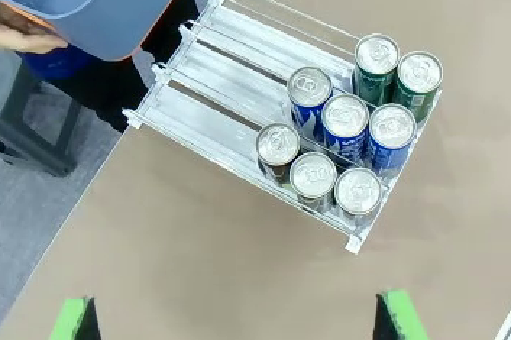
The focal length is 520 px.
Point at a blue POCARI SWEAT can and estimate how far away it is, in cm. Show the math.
Location: (391, 129)
Edges: (369, 137), (413, 141)
Span in pixels = sqrt((413 - 369)**2 + (141 - 137)**2) = 44 px
Real span ~ 4.8 cm
Distance = focal length * real span / span in pixels = 520 * 4.8 / 44 = 56.7 cm
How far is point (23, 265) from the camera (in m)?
1.684
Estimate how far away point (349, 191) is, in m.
0.552
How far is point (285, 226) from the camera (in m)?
0.680
